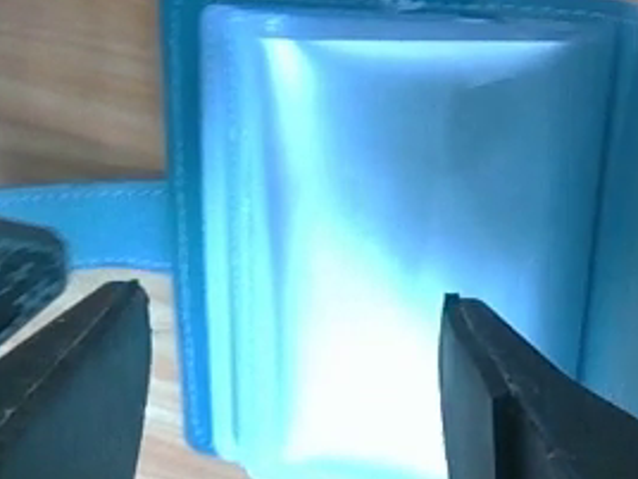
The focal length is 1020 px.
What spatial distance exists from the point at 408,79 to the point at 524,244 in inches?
1.35

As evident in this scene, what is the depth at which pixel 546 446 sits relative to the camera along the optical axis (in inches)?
3.39

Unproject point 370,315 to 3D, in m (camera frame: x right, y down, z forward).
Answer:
(0.009, 0.013, 0.184)

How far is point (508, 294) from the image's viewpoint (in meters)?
0.176

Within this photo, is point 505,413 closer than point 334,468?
Yes

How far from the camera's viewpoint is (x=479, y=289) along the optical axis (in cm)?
17.7

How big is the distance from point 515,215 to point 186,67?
0.061 m

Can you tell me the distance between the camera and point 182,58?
6.89 inches

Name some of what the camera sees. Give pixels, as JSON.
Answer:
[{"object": "clear sleeves", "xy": [403, 194]}]

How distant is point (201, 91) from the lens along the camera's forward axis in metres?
0.175

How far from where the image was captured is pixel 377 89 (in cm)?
16.5

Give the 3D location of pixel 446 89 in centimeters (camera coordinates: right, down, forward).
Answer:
(2.1, -2.4, 16.3)

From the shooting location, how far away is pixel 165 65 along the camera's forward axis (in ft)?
0.619

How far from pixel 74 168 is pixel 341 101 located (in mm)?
70

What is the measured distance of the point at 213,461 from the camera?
231 mm

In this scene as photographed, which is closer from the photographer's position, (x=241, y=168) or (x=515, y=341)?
(x=515, y=341)

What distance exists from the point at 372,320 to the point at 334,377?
0.015 meters
